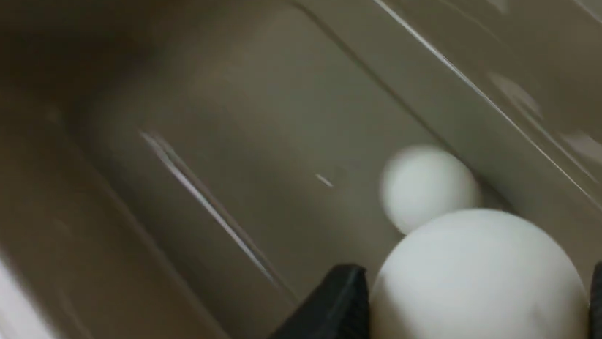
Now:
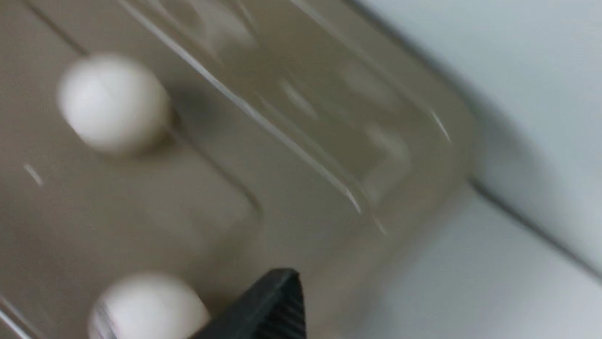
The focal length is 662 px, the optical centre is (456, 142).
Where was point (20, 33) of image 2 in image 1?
[301, 29]
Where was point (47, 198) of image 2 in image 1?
[328, 180]
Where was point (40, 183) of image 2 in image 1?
[321, 167]
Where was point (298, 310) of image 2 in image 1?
on the gripper
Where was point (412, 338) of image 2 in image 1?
out of view
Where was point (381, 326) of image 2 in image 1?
out of view
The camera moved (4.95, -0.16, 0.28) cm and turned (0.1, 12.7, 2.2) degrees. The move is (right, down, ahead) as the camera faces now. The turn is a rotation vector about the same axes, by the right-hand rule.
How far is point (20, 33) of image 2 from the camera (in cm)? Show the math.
Same point in image 1: (301, 29)
Lens distortion: small
Corrected for the turn = (301, 29) rotated by (-0.1, -12.7, -2.2) degrees = (130, 30)
Parallax in x = 130 - 20 = 110 px
Pixels from centre = 130 - 456 = -326 px
Depth = (focal length · move right - pixels from centre · move ahead) / parallax = (662 · 4.95 - (-326) · 0.28) / 110 = (3276.9 - (-91.28)) / 110 = 3368.18 / 110 = 30.6 cm
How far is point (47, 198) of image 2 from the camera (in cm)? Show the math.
Same point in image 1: (328, 180)
Lens distortion: small
Corrected for the turn = (328, 180) rotated by (-0.1, -12.7, -2.2) degrees = (168, 192)
Parallax in x = 168 - 47 = 121 px
Pixels from centre = 168 - 456 = -288 px
Depth = (focal length · move right - pixels from centre · move ahead) / parallax = (662 · 4.95 - (-288) · 0.28) / 121 = (3276.9 - (-80.64)) / 121 = 3357.54 / 121 = 27.7 cm
